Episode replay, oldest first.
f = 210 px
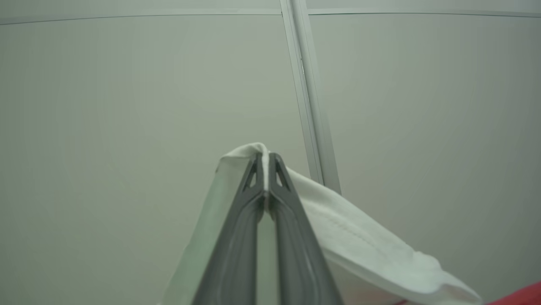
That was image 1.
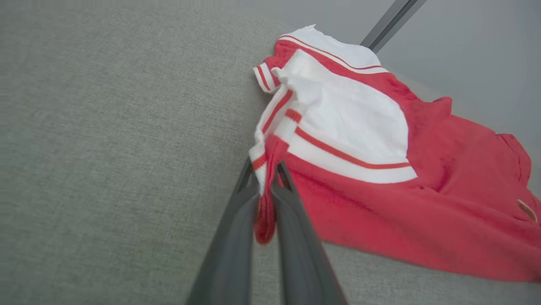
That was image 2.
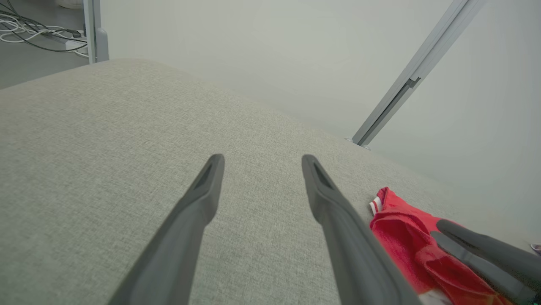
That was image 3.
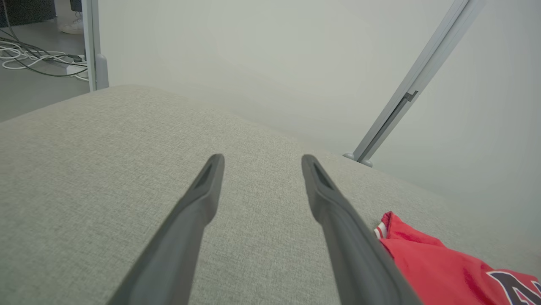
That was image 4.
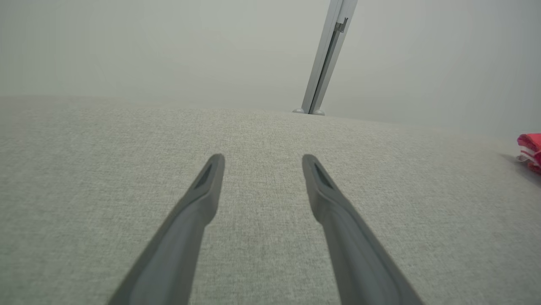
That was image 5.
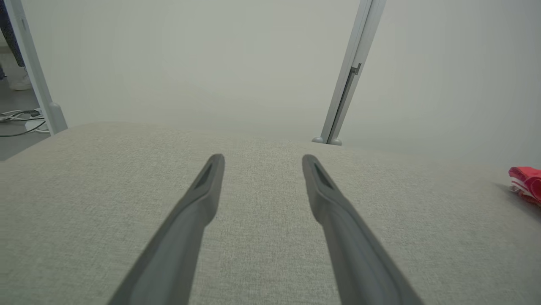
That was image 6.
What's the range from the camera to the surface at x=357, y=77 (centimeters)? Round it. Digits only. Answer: 66
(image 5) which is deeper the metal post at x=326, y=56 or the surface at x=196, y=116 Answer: metal post at x=326, y=56
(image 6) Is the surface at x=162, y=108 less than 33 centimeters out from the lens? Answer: No.
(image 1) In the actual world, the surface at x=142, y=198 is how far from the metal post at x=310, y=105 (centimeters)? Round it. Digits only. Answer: 47
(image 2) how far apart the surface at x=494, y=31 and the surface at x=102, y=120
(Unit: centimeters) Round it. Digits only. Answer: 82
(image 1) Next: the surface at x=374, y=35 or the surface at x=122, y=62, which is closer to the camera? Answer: surface at x=122, y=62
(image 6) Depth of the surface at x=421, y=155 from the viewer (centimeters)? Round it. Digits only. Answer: 79
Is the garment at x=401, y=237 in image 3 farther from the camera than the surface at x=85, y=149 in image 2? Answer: Yes.
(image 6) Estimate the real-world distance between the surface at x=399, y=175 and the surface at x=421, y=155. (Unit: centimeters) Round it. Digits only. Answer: 55
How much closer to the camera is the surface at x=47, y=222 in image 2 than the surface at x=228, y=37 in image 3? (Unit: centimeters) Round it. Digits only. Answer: 54
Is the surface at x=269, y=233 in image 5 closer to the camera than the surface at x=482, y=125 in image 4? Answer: Yes.
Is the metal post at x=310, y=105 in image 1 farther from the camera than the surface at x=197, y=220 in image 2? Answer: Yes.
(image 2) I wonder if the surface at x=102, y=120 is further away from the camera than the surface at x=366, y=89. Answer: No.
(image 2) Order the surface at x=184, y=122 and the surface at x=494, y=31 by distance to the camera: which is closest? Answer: surface at x=184, y=122
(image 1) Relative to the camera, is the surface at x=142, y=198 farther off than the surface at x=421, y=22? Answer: No.
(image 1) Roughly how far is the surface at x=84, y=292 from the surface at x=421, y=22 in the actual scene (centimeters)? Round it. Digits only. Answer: 113
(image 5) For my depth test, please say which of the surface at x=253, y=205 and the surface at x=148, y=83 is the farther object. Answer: surface at x=148, y=83
